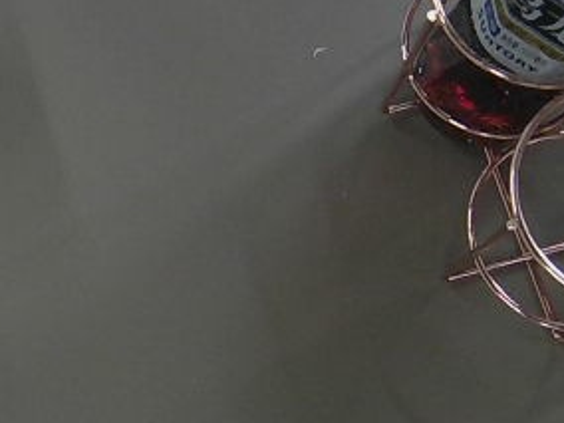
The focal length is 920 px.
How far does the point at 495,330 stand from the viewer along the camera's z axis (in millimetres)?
452

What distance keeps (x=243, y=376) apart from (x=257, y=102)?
0.455ft

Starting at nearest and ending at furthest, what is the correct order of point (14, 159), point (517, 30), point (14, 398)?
1. point (517, 30)
2. point (14, 398)
3. point (14, 159)

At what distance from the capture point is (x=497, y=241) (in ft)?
1.518

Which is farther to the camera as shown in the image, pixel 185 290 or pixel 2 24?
pixel 2 24

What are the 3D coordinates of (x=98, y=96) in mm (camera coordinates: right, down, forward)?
(-94, -59, 469)

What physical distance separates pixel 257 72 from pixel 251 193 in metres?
0.064

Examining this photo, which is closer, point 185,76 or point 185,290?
point 185,290

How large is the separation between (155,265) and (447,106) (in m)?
0.155

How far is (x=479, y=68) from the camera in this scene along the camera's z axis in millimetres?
367

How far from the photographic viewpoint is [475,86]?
40.1 centimetres

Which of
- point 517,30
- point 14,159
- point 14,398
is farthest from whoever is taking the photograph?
point 14,159

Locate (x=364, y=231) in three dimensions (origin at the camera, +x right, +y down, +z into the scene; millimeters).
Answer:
(40, 10, 460)

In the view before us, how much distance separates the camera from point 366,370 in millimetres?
442

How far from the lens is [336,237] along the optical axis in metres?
0.458

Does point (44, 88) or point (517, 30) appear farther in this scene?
point (44, 88)

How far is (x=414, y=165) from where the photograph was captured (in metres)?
0.471

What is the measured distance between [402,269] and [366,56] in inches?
4.38

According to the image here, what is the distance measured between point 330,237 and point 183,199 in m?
0.074

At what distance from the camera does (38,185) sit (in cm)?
45.5

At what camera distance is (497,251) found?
463 mm

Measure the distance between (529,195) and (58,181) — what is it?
231 millimetres

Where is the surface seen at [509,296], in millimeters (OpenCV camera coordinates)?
(106, 40, 450)
